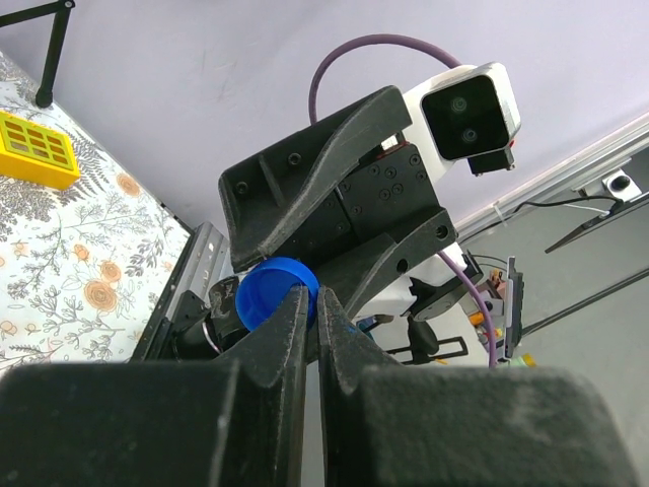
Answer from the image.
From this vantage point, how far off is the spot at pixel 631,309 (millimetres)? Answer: ~2688mm
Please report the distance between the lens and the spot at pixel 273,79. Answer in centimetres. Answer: ~60.5cm
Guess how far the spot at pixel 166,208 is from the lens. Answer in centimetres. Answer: ~66.8cm
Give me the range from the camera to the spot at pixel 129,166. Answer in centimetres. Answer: ~66.0cm
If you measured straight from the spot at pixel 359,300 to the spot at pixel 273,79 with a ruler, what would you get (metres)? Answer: ~0.517m
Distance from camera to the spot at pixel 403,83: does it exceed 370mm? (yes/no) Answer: yes
